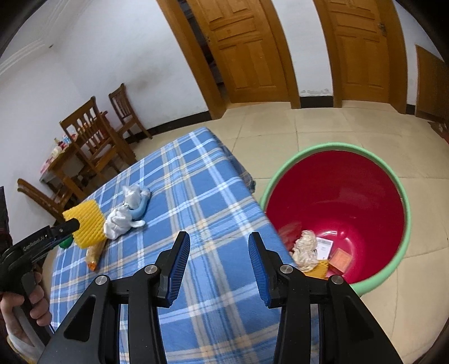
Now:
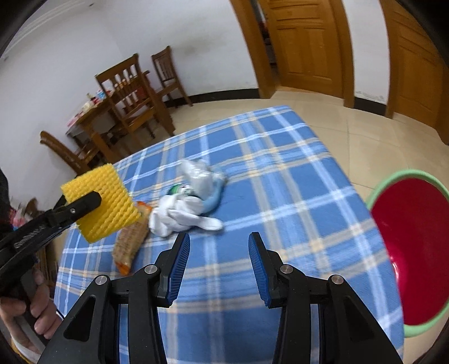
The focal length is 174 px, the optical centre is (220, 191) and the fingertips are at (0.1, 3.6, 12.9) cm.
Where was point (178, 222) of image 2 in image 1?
[118, 225]
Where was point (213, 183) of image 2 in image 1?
[140, 198]
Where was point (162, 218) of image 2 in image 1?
[109, 225]
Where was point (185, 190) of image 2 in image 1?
[124, 206]
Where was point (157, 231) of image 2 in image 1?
[109, 236]
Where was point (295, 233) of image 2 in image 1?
[188, 218]
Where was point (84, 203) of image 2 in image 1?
[69, 226]
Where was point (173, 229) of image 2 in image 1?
[119, 232]
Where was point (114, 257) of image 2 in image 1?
[87, 262]
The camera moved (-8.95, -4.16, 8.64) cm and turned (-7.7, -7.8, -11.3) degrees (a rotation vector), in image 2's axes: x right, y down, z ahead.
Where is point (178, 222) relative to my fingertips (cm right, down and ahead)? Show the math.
Match in image 1: (118, 225)
Lens distortion: large, but it mostly cancels out here
Without the rotation = (118, 225) rotated by (7.7, 7.8, 11.3) degrees = (146, 183)
Disparity in y = 183 - 222 = -39 px
Pixels from centre = 183 - 191 = -8 px
Depth = (focal length * move down - pixels from centre * move ahead) / disparity = (174 * (-4.16) - (-8) * 8.64) / (-39) = (-723.84 - (-69.12)) / (-39) = -654.72 / (-39) = 16.8 cm
Right of the camera ≈ -4.3 cm
Down from the camera ≈ 3.1 cm
From the fingertips = (right, down, depth) - fingertips = (-4.3, 3.1, 16.8) - (0.1, 3.6, 12.9) = (-4.4, -0.5, 3.9) cm
Between the fingers? no
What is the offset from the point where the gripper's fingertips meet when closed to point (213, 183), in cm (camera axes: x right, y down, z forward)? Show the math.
Match in image 1: (140, 198)
Lens distortion: too large to triangulate
Depth ≈ 20.5 cm
Right of the camera = (x - centre x) * depth / focal length = (213 - 220) * 20.5 / 174 = -0.8 cm
Down from the camera = (y - centre y) * depth / focal length = (183 - 191) * 20.5 / 174 = -0.9 cm
From the fingertips = (right, down, depth) - fingertips = (-0.8, -0.9, 20.5) - (0.1, 3.6, 12.9) = (-0.9, -4.5, 7.6) cm
Between the fingers? no
